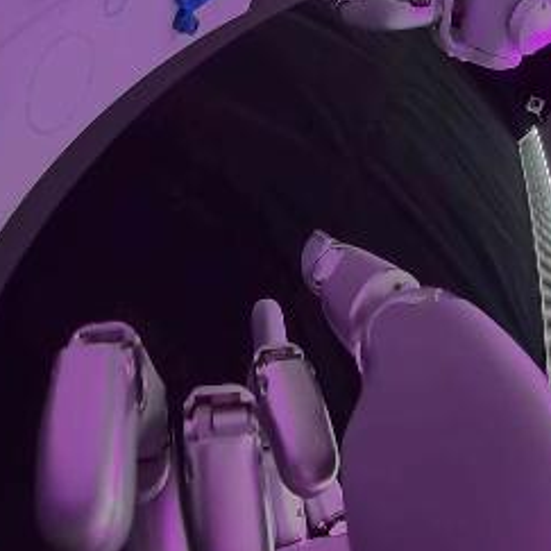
Q: Looking at this photo, would you say point (x=125, y=82) is nearer to the camera than point (x=359, y=39)? Format: JSON
A: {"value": true}
Q: In this picture, how far from the camera is point (x=538, y=98) (feet)? A rough figure will do. Format: JSON
A: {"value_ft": 7}
Q: camera to point (x=549, y=332) distance pls
Measure in feet. A rough figure will do. Format: JSON
A: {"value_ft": 4}
Q: Point (x=536, y=98): less than 17 feet from camera? Format: JSON
A: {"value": true}
